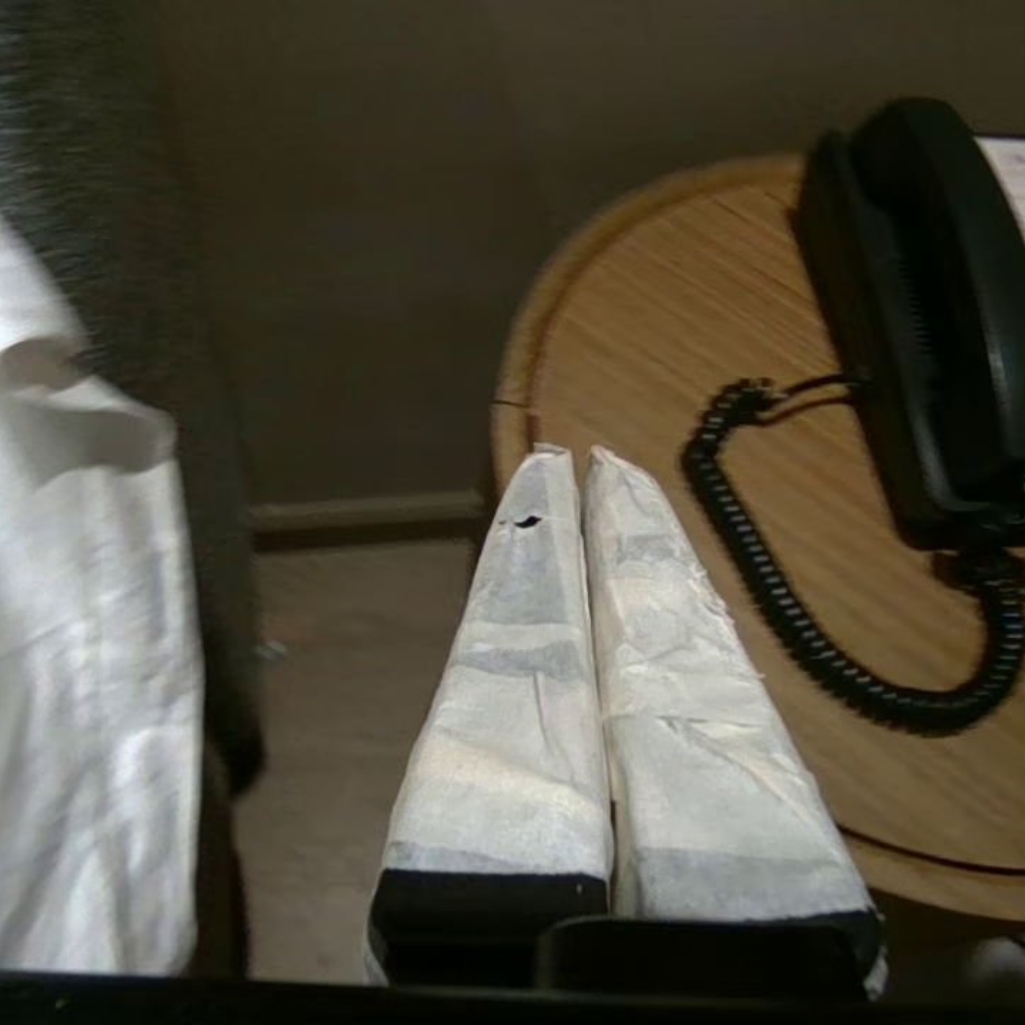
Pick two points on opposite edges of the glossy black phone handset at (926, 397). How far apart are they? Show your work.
True size ≈ 21.1 cm
Edge pixels: (805, 670), (1010, 209)
Size in the image = sqrt((1010 - 805)^2 + (670 - 209)^2) = 505 px
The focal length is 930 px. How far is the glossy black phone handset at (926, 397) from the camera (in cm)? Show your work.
Depth = focal length * true size / size in the image = 930 * 21.1 / 505 = 38.9 cm
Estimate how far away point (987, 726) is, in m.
0.362
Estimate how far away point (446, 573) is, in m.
0.996
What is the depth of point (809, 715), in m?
0.353
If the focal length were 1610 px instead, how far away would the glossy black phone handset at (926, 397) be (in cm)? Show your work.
Depth = focal length * true size / size in the image = 1610 * 21.1 / 505 = 67.3 cm
